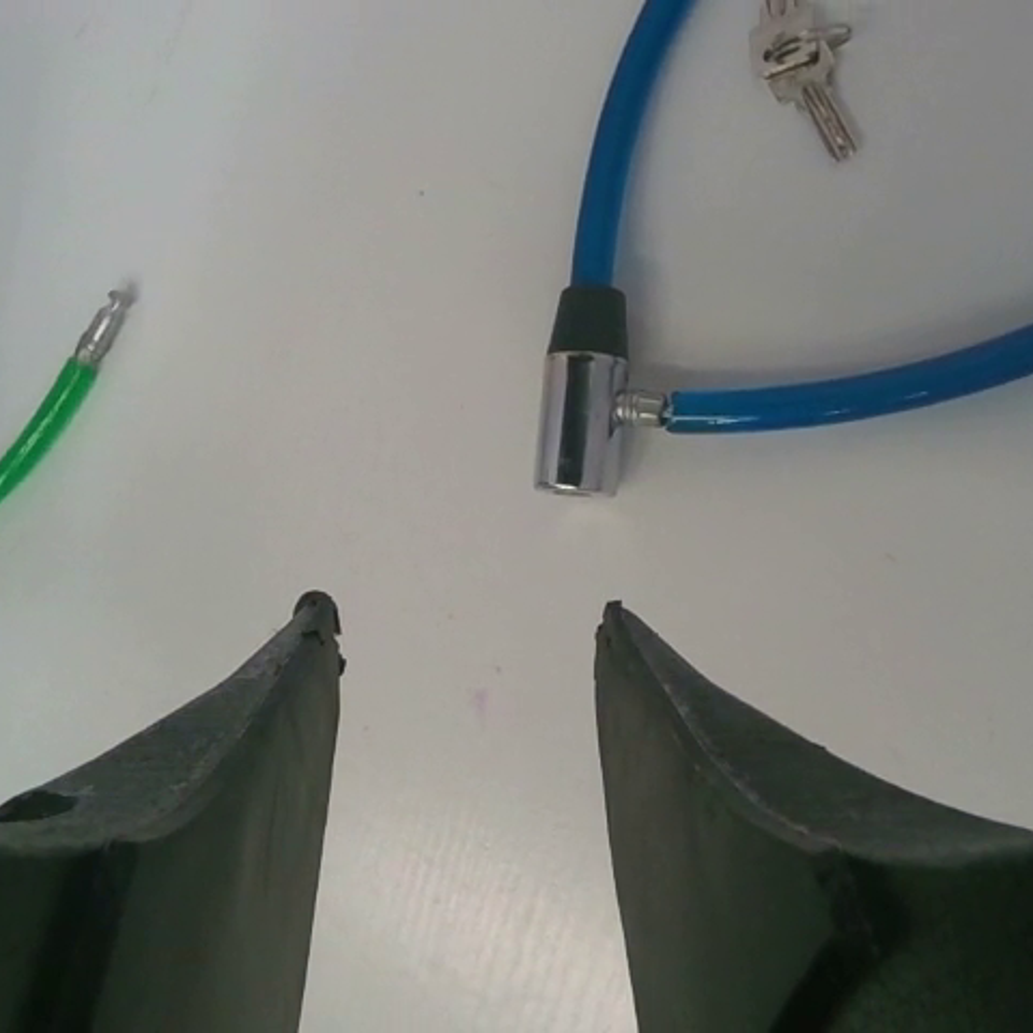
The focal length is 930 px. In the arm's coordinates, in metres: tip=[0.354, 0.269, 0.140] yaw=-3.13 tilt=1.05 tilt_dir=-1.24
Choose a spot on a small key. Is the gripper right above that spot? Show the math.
Small key: at (797, 44)
Going straight down, the gripper lands at: (691, 608)
Offset right in the picture ≈ 0.033 m
Offset up in the picture ≈ 0.161 m
Picture right, in the arm's axes = (cos(yaw), sin(yaw)) = (cos(-3.13), sin(-3.13)) = (-1.000, -0.012)
Picture up, in the arm's axes = (-sin(yaw), cos(yaw)) = (0.012, -1.000)
Move = offset right × picture right + offset up × picture up = 0.033 × (-1.000, -0.012) + 0.161 × (0.012, -1.000) = (-0.031, -0.161) m
Goal = tip + move = (0.354, 0.269) + (-0.031, -0.161) = (0.323, 0.108) m
Length of the move = √((-0.031)² + (-0.161)²) = 0.164 m
Lined up (within 0.02 m)? 0.164 ≥ 0.02, so no
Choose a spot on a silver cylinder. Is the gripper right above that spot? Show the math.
Silver cylinder: at (588, 377)
Going straight down, the gripper lands at: (691, 608)
Offset right in the picture ≈ -0.023 m
Offset up in the picture ≈ 0.065 m
Picture right, in the arm's axes = (cos(yaw), sin(yaw)) = (cos(-3.13), sin(-3.13)) = (-1.000, -0.012)
Picture up, in the arm's axes = (-sin(yaw), cos(yaw)) = (0.012, -1.000)
Move = offset right × picture right + offset up × picture up = -0.023 × (-1.000, -0.012) + 0.065 × (0.012, -1.000) = (0.024, -0.065) m
Goal = tip + move = (0.354, 0.269) + (0.024, -0.065) = (0.378, 0.204) m
Length of the move = √(0.024² + (-0.065)²) = 0.069 m
Lined up (within 0.02 m)? 0.069 ≥ 0.02, so no
